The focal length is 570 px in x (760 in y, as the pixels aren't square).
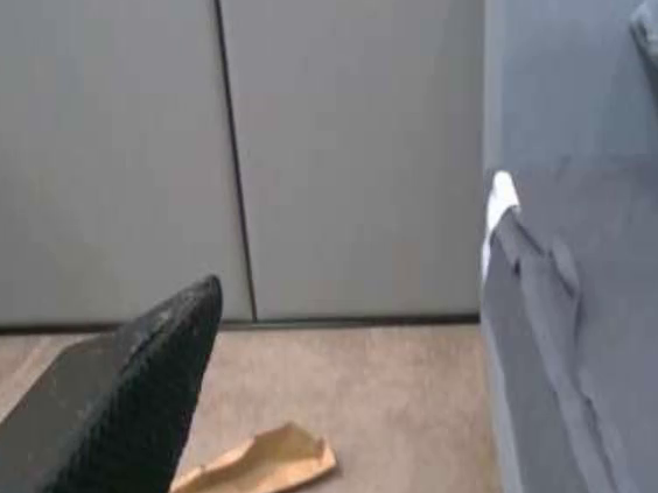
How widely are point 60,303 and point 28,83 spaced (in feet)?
1.02

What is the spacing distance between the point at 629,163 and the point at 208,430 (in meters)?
0.64

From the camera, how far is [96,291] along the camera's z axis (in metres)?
1.11

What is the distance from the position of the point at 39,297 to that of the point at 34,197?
156mm

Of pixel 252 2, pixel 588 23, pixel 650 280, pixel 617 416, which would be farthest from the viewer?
pixel 252 2

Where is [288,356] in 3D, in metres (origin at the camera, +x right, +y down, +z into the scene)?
(-0.065, 0.142, 0.993)

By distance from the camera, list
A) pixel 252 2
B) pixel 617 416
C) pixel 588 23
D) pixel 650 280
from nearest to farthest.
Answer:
pixel 617 416 → pixel 650 280 → pixel 588 23 → pixel 252 2

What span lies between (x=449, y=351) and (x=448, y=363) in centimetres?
3.3

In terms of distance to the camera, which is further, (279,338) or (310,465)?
(279,338)

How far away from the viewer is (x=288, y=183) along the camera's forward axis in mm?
986

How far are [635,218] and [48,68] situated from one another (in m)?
0.88

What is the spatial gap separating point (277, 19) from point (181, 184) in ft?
0.90

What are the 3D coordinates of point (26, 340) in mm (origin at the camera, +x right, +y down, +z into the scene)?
(-535, 130, 1109)

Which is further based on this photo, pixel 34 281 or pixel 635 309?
pixel 34 281

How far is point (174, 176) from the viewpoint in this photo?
100.9 cm

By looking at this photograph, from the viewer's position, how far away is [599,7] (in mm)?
616

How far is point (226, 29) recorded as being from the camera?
0.91m

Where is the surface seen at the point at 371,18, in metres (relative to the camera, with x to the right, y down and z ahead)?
(0.067, -0.255, 0.859)

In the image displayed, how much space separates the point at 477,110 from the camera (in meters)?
0.88

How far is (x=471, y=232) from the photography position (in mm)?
954

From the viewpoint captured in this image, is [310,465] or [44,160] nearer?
[310,465]

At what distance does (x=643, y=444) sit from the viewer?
25.4cm

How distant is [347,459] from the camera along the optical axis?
2.541ft
